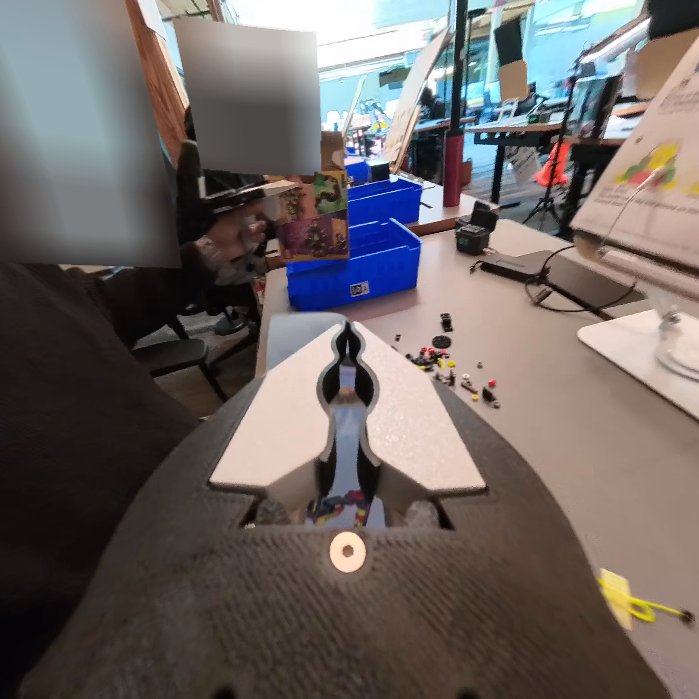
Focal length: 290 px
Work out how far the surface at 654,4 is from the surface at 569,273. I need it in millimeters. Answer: Best guess: 1640 mm.
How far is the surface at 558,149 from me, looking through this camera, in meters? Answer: It's 1.849 m away.
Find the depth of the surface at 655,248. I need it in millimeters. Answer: I'd say 317 mm.
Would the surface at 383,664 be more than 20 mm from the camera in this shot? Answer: Yes
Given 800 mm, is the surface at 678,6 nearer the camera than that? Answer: No
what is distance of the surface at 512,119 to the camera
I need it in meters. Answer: The camera is 2.440 m from the surface at 512,119.
